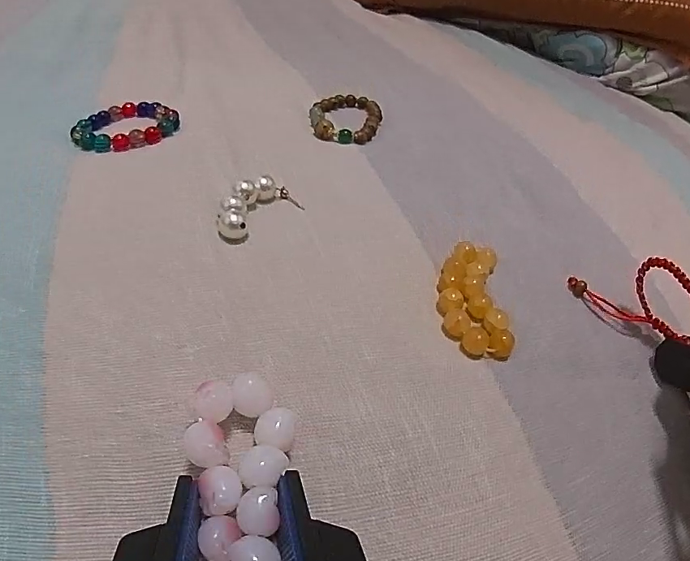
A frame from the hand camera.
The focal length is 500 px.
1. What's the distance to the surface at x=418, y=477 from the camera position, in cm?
13.7 cm
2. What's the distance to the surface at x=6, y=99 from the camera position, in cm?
30.5 cm
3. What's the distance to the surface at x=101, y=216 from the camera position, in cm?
19.6 cm
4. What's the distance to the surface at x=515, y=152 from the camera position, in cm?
33.3 cm
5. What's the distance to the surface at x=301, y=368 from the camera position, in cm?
15.7 cm
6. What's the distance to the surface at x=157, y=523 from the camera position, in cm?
11.1 cm
